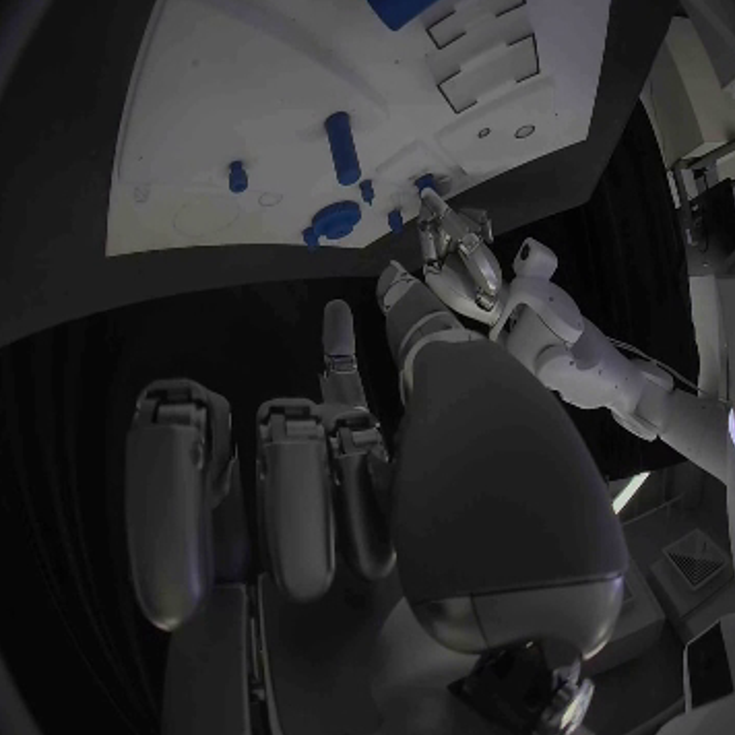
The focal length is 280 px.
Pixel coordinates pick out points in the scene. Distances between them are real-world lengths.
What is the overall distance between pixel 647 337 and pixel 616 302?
0.687 feet

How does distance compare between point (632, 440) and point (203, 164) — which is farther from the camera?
point (632, 440)

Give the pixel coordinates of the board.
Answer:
[240, 50]

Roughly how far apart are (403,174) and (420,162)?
22 mm

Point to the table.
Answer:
(44,277)

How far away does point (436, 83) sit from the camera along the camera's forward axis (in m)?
0.134

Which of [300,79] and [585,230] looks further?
[585,230]

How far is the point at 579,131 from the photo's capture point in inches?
8.57

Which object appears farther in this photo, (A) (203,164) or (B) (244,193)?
(B) (244,193)

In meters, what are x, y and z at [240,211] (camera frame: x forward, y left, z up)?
(0.241, 0.127, 0.122)

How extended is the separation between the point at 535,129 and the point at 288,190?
0.258 m

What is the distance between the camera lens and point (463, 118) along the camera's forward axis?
0.196m

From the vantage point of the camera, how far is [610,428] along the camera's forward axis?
0.923 meters

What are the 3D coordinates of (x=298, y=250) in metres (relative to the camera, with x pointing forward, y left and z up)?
(0.403, 0.107, 0.142)

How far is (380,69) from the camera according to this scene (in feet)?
0.443

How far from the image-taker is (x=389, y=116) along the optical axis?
0.166 m

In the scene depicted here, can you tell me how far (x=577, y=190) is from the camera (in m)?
0.427

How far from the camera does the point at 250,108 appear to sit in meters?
0.122

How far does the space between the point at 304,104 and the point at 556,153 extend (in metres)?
0.342
